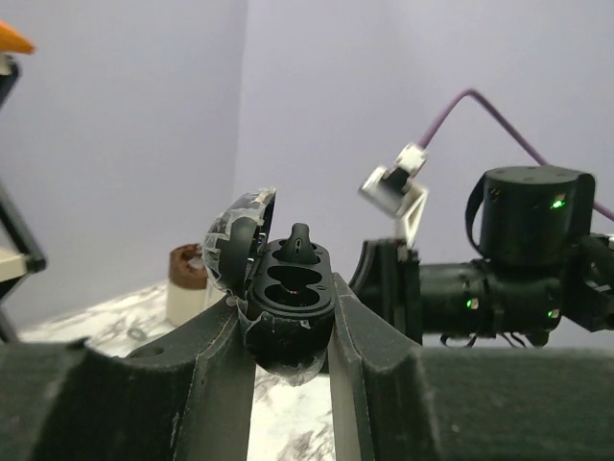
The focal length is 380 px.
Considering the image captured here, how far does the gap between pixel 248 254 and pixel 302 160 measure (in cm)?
78.2

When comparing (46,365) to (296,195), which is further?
(296,195)

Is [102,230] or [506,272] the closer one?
[506,272]

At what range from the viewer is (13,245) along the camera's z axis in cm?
43.5

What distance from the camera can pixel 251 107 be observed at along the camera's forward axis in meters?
0.908

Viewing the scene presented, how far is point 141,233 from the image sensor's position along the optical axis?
2.606ft

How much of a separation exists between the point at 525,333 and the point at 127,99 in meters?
0.715

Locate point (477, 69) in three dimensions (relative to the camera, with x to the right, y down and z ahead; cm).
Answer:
(28.6, -28.2, 63.5)

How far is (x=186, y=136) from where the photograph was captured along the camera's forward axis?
81.6 centimetres

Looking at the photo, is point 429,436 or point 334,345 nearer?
point 429,436

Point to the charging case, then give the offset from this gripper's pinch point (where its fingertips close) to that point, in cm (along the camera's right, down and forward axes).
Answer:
(289, 293), offset (0.1, -0.2, -4.1)

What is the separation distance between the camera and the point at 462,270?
0.942ft

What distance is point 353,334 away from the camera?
0.279 feet

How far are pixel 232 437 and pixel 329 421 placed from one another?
26mm

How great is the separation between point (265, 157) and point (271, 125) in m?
0.079

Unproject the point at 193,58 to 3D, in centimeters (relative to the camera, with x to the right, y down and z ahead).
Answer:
(-24.1, -36.6, 77.3)

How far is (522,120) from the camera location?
2.013 feet

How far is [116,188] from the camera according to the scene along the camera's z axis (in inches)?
28.29
